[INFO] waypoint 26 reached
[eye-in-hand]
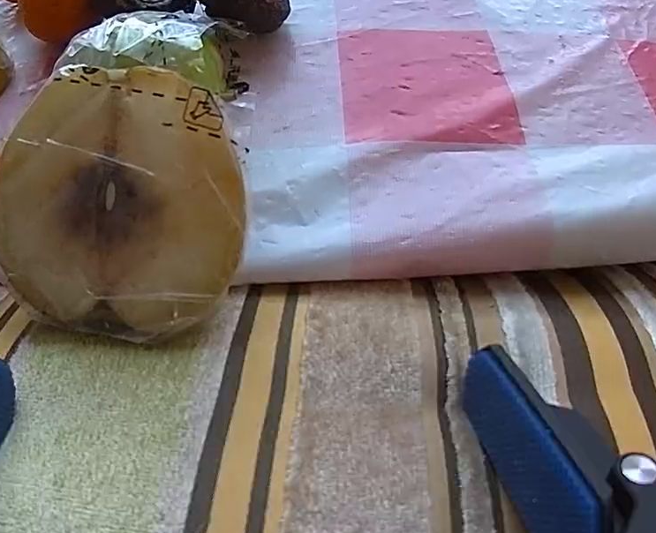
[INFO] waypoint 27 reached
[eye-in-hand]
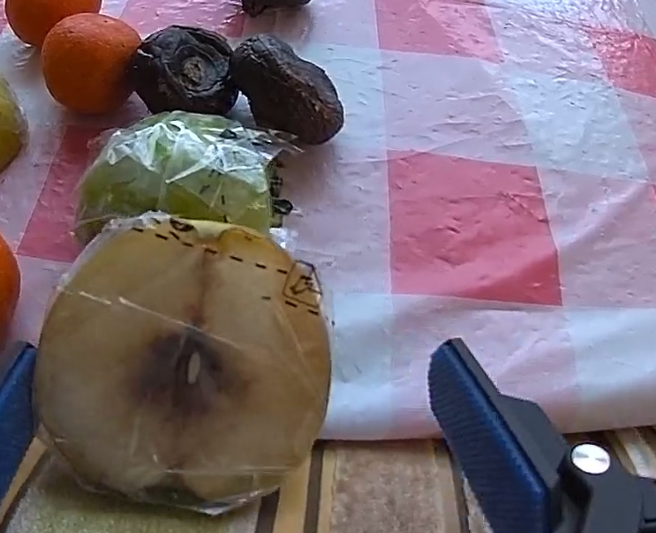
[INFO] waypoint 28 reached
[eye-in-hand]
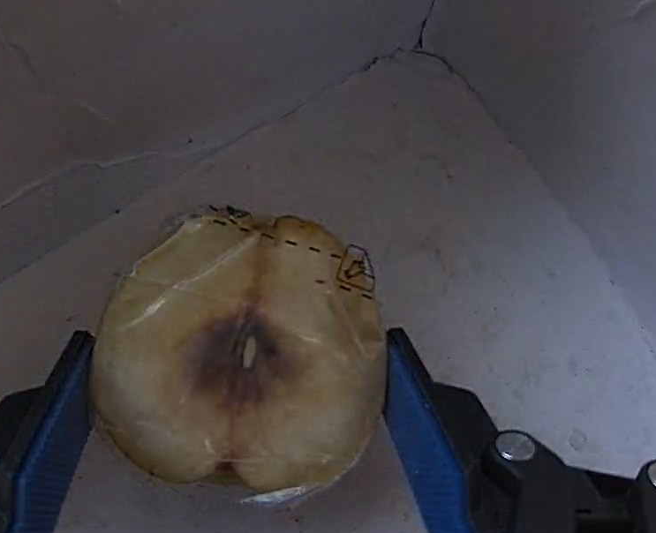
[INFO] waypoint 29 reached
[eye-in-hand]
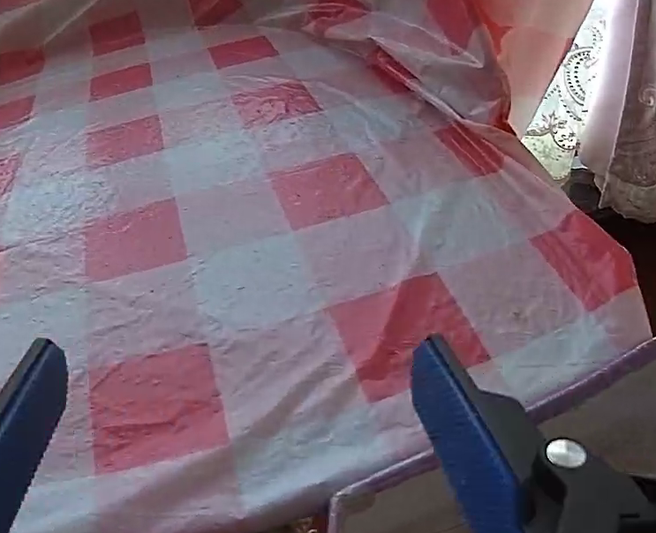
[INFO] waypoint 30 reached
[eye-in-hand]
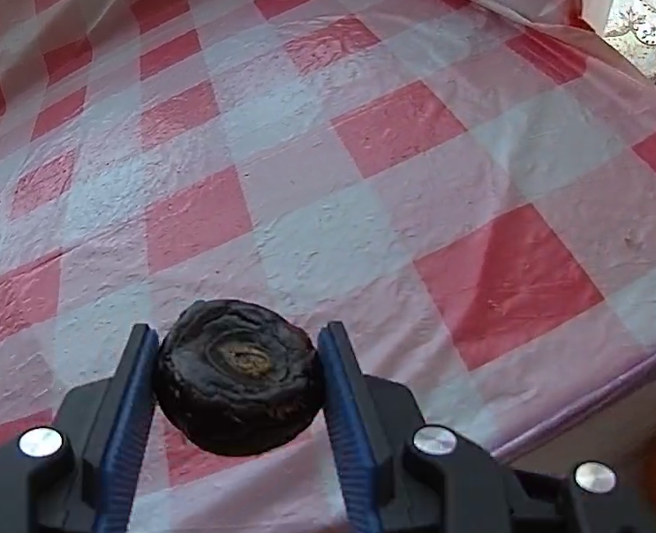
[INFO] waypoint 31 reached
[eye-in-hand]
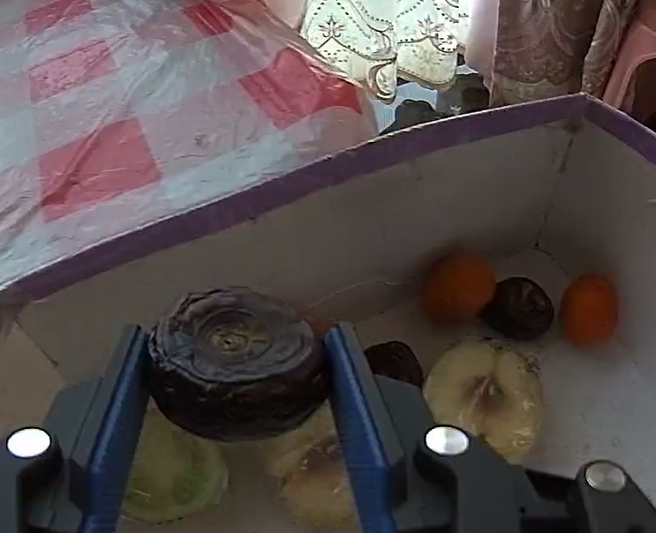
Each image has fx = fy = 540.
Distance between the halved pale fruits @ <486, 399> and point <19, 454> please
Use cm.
Straight line: 21.1 cm.
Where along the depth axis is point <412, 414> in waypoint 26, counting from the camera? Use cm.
10.9 cm, roughly.
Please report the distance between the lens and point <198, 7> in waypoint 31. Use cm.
Maybe 33.2 cm.
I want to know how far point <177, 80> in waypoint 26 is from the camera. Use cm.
The camera is 11.1 cm from point <177, 80> in waypoint 26.
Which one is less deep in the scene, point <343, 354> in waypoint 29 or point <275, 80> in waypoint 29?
It's point <343, 354> in waypoint 29.
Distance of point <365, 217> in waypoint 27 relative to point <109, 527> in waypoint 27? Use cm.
Best guess: 11.4 cm.
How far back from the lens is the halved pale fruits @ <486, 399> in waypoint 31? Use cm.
Roughly 24.1 cm.
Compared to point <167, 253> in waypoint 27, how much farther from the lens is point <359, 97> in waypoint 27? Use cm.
9.2 cm behind.
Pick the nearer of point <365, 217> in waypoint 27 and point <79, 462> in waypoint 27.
It looks like point <79, 462> in waypoint 27 is nearer.
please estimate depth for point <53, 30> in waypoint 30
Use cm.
Roughly 48.9 cm.
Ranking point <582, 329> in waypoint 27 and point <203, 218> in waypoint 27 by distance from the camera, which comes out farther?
Point <582, 329> in waypoint 27 is deeper.
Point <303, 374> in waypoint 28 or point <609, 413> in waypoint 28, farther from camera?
That would be point <609, 413> in waypoint 28.
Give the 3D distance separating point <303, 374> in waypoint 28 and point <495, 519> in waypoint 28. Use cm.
My estimate is 4.8 cm.
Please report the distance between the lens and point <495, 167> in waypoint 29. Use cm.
31.4 cm, roughly.
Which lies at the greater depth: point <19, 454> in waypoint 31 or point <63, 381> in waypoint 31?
Point <63, 381> in waypoint 31 is the farther one.
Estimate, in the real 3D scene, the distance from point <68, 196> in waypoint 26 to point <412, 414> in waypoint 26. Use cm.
They're about 8.8 cm apart.
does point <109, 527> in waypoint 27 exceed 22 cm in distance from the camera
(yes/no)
no
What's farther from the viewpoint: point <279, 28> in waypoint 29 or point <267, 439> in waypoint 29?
Point <279, 28> in waypoint 29 lies farther out.
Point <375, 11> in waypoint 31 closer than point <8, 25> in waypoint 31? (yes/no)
no
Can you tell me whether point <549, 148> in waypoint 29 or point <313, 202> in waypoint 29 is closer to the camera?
Point <313, 202> in waypoint 29 is the nearer one.
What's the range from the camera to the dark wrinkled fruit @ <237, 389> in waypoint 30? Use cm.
It's about 10.2 cm away.
